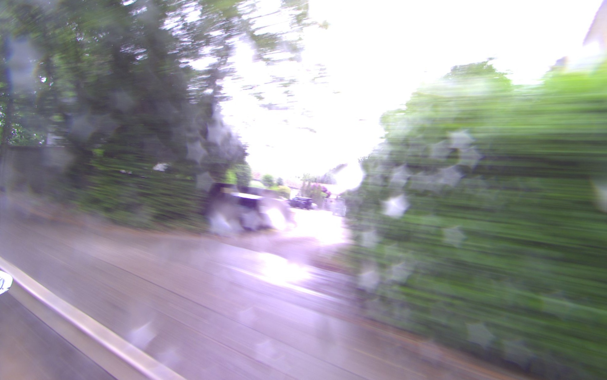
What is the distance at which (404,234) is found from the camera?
380 centimetres

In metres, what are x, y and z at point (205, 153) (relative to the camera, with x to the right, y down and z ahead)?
(-3.16, -1.36, 9.88)

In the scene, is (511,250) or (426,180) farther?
(426,180)

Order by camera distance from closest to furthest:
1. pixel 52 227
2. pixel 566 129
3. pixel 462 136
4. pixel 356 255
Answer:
pixel 566 129
pixel 462 136
pixel 356 255
pixel 52 227

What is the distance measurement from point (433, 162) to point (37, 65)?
1104cm

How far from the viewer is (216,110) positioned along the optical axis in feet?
33.7

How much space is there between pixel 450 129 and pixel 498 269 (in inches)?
60.3

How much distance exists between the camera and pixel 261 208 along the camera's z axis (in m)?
13.0

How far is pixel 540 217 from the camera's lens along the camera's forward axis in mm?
2740

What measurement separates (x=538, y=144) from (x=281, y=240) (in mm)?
9417

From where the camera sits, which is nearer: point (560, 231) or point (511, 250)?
point (560, 231)

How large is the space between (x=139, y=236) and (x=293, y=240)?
5.43 m

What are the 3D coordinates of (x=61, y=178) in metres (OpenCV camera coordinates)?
(-7.47, -0.59, 9.58)

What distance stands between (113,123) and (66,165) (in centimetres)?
240

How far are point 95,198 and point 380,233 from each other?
329 inches

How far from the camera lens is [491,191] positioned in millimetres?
3040

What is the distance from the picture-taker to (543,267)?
8.80 ft

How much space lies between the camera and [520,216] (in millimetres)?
2834

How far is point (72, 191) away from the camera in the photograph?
8.40m

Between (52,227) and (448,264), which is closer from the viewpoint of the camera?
(448,264)

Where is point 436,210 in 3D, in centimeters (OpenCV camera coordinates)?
(147, 13, 348)

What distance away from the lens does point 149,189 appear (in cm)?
922

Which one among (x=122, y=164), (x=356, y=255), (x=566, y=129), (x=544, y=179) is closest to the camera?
(x=566, y=129)
